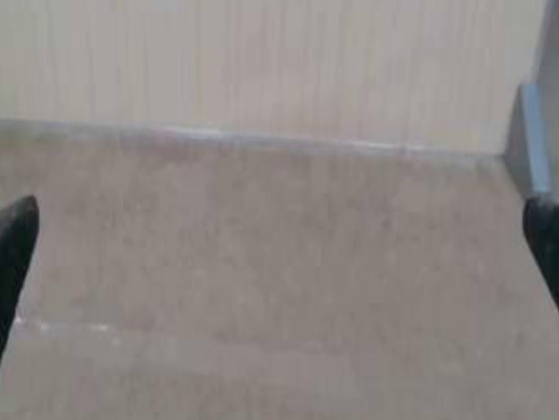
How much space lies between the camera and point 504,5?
95.2 cm

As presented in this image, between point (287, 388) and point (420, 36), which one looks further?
point (420, 36)

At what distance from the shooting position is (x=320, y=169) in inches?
38.57

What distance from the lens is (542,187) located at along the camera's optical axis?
37.27 inches

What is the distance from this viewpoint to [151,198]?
861 millimetres

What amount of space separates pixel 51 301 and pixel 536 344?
23.34 inches

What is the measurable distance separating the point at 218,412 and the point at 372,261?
30.9 centimetres

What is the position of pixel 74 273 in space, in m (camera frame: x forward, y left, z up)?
(0.717, 0.272, -0.063)

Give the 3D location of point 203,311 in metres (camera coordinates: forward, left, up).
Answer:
(0.687, 0.096, -0.094)

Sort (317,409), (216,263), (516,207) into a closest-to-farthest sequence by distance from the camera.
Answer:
(317,409) → (216,263) → (516,207)

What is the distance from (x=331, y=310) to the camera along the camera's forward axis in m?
0.70

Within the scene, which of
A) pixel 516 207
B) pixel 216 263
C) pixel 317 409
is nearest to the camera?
pixel 317 409

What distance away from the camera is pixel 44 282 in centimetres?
70.3

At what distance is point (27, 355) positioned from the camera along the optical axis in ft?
2.00

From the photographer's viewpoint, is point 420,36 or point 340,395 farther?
point 420,36

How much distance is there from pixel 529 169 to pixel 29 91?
0.88m

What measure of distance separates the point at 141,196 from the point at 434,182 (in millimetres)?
492

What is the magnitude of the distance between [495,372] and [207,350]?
0.33 metres

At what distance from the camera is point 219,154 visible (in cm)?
98.3

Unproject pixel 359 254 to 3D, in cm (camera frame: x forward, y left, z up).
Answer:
(80.0, -11.0, -4.7)

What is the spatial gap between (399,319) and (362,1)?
17.08 inches

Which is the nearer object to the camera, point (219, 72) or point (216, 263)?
point (216, 263)

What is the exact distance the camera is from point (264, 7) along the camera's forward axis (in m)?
0.94
